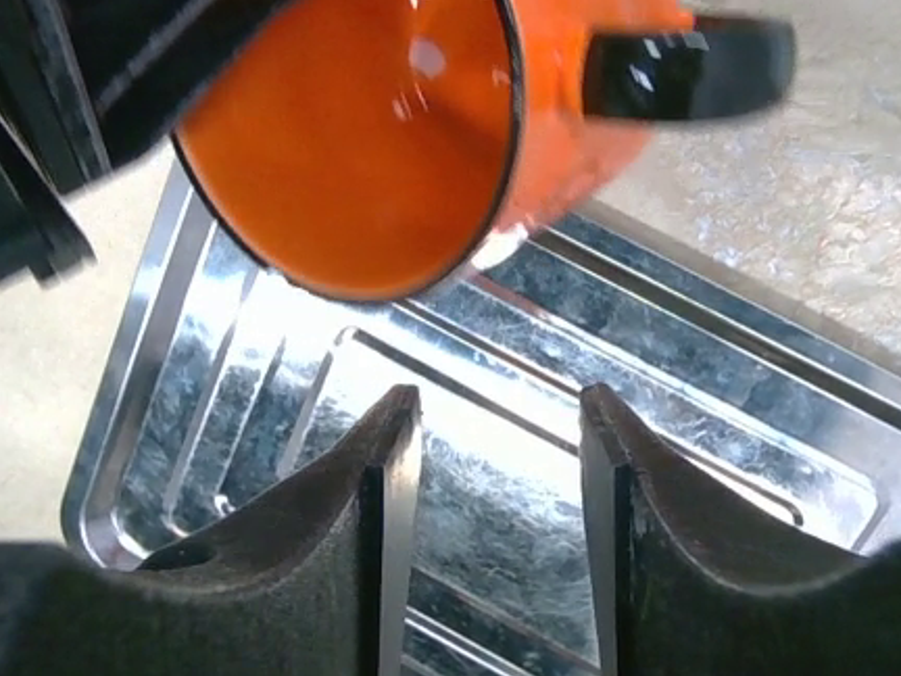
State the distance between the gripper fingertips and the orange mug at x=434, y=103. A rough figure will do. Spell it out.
ten centimetres
